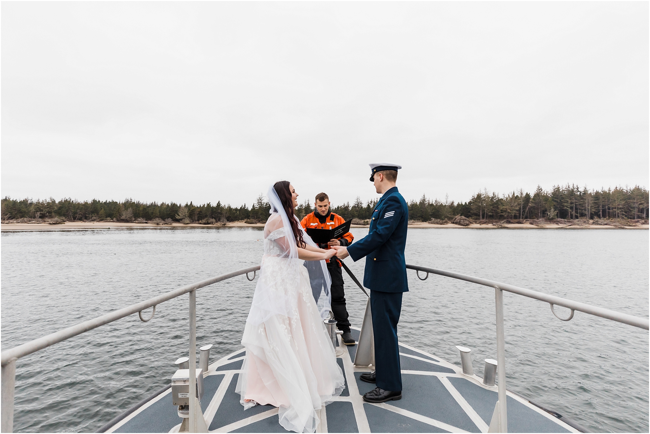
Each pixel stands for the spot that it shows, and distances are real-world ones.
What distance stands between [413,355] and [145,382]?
19.5 ft

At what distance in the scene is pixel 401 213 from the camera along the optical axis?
2748 millimetres

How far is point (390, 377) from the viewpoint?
2764 millimetres

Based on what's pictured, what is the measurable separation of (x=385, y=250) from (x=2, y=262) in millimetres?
31975

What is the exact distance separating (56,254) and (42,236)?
34204 mm

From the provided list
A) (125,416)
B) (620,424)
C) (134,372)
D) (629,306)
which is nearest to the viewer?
(125,416)

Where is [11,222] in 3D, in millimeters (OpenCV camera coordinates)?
(-79975, 1411, 77500)

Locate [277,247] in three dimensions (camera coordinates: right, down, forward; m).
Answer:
(-0.45, 0.29, 2.83)

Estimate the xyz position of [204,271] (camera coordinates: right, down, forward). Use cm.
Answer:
(-786, 356, 1980)

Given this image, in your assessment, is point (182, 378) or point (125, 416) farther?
point (125, 416)

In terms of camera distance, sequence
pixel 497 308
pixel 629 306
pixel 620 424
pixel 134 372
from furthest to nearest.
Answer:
pixel 629 306
pixel 134 372
pixel 620 424
pixel 497 308

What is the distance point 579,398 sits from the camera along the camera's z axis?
21.1 feet

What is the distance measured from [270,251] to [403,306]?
10.9m

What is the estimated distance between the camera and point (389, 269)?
9.09 feet

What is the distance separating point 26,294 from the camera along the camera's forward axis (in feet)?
45.6

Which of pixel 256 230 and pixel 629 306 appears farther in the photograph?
pixel 256 230

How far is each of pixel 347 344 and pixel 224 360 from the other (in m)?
1.61

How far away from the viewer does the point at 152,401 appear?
9.36 ft

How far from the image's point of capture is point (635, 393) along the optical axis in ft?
22.3

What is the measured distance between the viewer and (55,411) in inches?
220

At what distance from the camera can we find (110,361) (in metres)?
7.54

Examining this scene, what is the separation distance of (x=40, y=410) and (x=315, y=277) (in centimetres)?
638

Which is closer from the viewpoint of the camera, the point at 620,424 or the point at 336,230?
the point at 336,230
